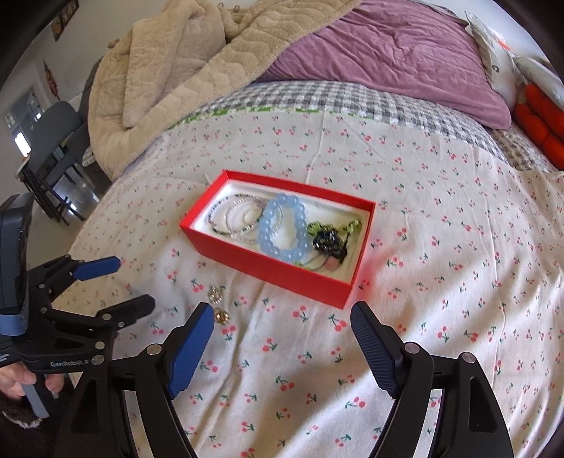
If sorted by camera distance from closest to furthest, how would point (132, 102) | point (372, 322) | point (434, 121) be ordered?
point (372, 322), point (434, 121), point (132, 102)

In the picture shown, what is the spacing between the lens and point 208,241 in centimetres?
20.2

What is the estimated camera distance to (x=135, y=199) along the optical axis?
349 mm

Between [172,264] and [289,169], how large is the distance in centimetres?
20.0

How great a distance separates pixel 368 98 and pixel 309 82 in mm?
158

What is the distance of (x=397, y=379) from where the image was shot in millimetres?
59

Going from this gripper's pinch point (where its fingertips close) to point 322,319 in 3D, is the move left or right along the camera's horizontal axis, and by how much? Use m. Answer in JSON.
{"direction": "right", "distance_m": 0.036}

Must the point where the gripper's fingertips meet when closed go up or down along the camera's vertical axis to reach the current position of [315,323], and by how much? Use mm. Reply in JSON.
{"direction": "down", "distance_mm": 33}

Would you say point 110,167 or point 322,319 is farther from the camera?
point 110,167

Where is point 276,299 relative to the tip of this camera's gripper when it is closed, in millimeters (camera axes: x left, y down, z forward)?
(7, 14, 80)

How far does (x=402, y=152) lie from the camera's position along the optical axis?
291 millimetres

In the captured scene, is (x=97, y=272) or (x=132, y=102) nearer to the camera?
(x=97, y=272)

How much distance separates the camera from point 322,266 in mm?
183

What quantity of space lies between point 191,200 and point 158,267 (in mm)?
112

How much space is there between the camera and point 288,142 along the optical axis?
1.121 feet

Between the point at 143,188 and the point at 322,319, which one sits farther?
the point at 143,188

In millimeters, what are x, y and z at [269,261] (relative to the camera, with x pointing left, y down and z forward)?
(10, 11, 173)

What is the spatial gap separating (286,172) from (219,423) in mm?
311

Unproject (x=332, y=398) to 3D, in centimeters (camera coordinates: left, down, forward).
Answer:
(-3.9, 12.0, 14.0)

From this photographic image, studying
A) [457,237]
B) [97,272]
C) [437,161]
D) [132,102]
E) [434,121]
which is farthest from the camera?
[132,102]

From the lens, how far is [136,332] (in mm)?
198

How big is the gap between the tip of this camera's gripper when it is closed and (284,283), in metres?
0.07

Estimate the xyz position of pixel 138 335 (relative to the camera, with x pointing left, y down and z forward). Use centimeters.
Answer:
(16.8, 10.2, 19.7)

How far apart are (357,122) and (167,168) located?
0.35 meters

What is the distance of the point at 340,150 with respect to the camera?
31.7 centimetres

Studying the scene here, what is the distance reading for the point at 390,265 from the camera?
0.675 ft

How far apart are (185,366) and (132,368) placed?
0.076ft
